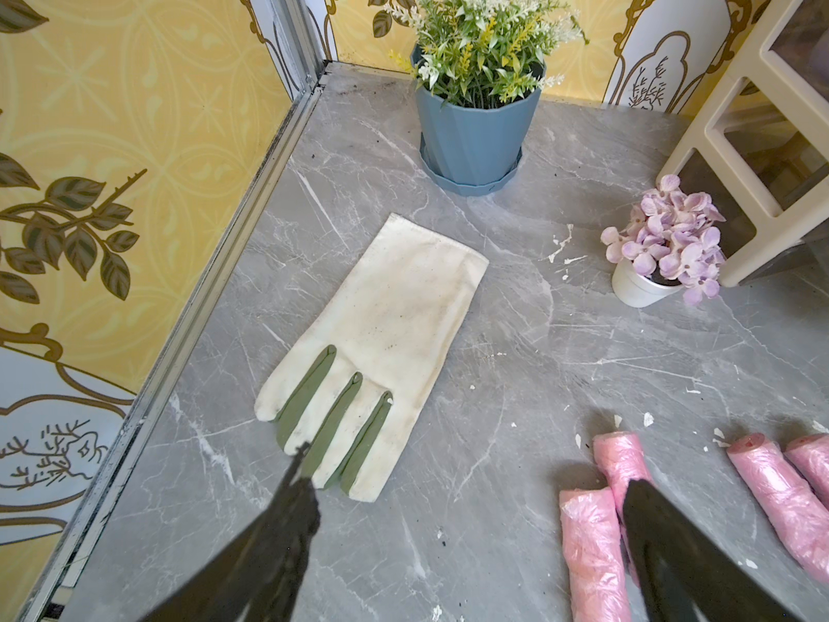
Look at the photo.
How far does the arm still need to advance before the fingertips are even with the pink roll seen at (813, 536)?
about 101 mm
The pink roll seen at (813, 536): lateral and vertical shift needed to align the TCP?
right 270 mm, down 187 mm
